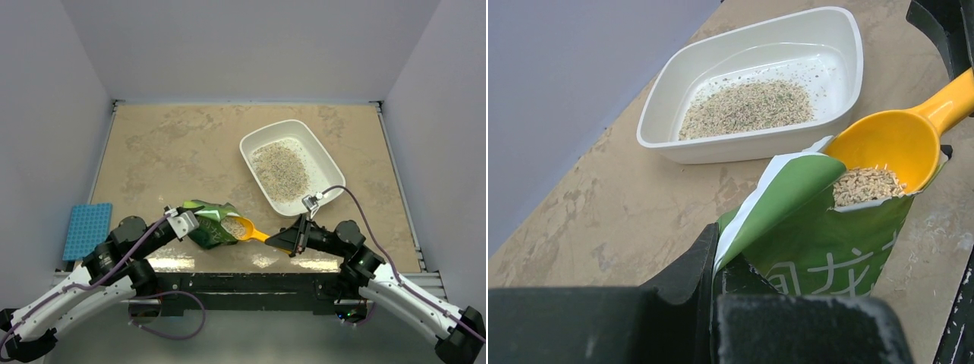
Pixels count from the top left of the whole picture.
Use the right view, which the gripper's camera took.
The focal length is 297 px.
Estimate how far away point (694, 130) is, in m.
0.561
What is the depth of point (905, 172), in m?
0.193
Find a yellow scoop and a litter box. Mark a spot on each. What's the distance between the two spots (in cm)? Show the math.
Yellow scoop: at (891, 140), depth ≈ 19.7 cm
Litter box: at (746, 146), depth ≈ 42.2 cm
Offset in the image plane ≈ 9.2 cm
Depth offset = 42.2 − 19.7 = 22.5 cm
Straight-line distance = √(offset in the image plane² + depth offset²) = √(9.2² + 22.5²) = 24.3 cm
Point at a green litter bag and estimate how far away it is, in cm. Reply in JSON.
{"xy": [830, 242], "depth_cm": 14.9}
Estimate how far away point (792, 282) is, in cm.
15.1
